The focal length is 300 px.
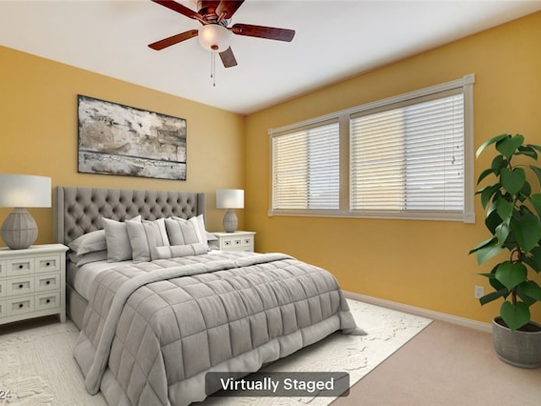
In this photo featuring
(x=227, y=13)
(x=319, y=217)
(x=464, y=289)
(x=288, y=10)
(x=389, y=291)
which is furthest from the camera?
(x=319, y=217)

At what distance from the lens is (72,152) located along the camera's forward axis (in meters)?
3.43

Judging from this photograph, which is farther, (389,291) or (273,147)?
(273,147)

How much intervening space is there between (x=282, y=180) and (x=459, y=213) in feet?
8.06

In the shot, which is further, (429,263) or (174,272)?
(429,263)

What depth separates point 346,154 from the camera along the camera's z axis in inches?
154

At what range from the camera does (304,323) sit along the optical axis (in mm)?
2337

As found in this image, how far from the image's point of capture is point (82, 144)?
11.4 feet

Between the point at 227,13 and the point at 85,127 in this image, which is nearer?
the point at 227,13

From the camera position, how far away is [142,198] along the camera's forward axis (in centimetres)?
382

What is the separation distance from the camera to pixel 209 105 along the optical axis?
15.6 feet

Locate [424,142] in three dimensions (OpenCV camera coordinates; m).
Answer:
(1.62, -0.64, 3.24)

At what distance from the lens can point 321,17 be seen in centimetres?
260

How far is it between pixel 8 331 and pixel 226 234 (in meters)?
2.52

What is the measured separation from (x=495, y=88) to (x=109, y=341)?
3.71 m

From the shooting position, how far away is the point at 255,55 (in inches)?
127

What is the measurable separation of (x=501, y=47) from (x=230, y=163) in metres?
3.67

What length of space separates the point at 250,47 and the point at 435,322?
332 cm

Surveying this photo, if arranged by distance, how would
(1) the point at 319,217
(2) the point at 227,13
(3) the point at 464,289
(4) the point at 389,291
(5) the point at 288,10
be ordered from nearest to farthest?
(2) the point at 227,13 → (5) the point at 288,10 → (3) the point at 464,289 → (4) the point at 389,291 → (1) the point at 319,217

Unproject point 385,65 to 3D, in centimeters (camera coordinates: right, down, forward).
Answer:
(132, -159, 352)

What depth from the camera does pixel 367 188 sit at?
370 centimetres

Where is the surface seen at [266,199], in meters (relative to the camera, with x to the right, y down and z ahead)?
(-0.07, -0.05, 4.95)

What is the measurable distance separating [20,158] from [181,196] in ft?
6.00
